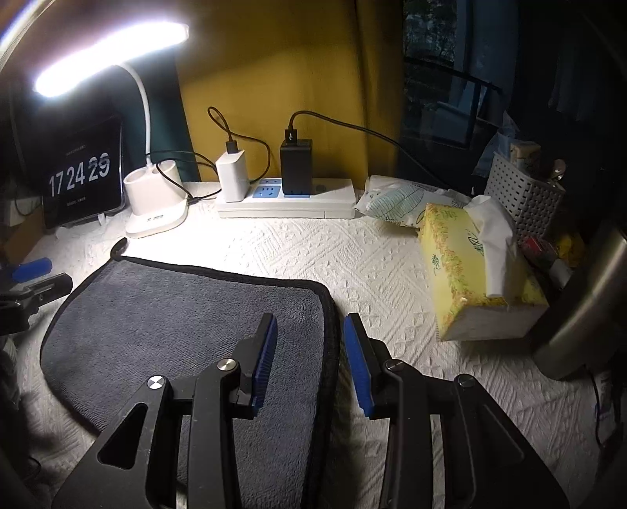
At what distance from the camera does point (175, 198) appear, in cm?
32.4 centimetres

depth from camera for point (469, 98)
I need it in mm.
1398 millimetres

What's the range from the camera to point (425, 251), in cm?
21.6 centimetres

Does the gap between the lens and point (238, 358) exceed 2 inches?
yep

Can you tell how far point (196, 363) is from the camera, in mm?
158 millimetres

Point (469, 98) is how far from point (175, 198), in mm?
2285 millimetres

